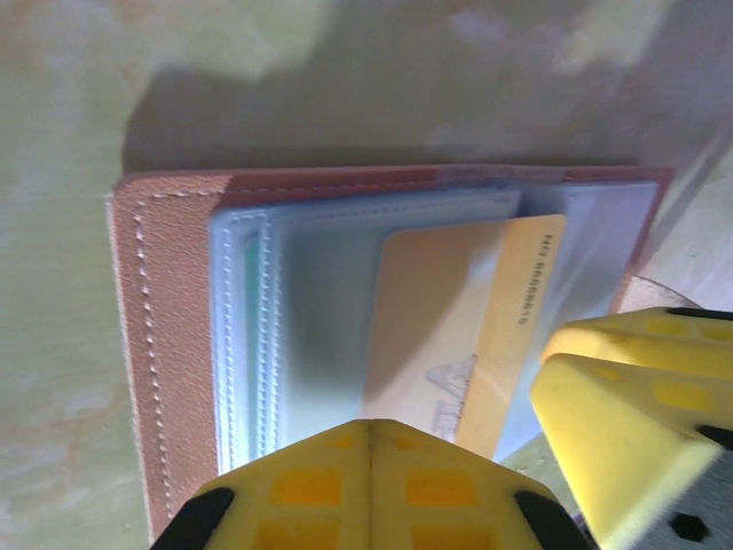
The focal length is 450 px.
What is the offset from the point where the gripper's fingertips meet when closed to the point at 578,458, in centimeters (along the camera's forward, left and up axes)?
(0.5, -4.7, -1.2)

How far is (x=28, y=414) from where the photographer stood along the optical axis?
7.0 cm

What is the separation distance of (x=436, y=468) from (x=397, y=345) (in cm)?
3.4

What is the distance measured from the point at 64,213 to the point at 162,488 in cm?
5.9

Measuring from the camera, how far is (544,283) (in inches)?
4.96

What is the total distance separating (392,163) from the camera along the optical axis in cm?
8.9

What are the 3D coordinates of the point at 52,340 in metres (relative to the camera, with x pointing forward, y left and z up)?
(0.068, 0.048, -0.010)

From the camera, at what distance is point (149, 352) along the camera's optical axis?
2.97 inches

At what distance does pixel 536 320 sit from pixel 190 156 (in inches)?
4.12

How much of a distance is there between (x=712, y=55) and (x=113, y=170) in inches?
6.77

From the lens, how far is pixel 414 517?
0.06 meters

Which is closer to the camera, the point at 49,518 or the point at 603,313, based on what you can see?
the point at 49,518

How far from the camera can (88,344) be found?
0.233 feet

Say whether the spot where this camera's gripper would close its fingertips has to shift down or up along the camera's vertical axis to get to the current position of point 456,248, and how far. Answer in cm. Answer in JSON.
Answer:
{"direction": "up", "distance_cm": 3.6}

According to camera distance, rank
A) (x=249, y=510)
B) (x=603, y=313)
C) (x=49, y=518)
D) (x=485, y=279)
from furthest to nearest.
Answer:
(x=603, y=313) > (x=485, y=279) > (x=49, y=518) > (x=249, y=510)

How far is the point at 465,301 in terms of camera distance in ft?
0.35

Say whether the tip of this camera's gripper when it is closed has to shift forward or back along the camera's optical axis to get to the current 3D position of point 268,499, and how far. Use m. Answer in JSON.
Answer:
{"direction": "back", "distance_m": 0.033}

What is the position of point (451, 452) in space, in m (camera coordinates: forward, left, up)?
(0.075, -0.014, -0.030)

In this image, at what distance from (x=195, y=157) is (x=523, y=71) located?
73mm

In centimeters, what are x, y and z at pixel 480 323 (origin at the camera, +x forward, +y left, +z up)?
(11.6, -2.9, -1.3)

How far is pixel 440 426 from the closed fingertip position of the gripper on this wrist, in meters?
0.04

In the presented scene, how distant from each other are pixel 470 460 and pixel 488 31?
0.08 m

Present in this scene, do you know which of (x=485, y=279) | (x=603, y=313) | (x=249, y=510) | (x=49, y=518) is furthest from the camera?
(x=603, y=313)

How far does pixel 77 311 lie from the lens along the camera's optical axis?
68 mm

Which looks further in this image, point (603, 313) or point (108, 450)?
point (603, 313)

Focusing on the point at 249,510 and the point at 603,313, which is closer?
the point at 249,510

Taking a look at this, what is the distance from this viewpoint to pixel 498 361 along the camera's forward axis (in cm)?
12.9
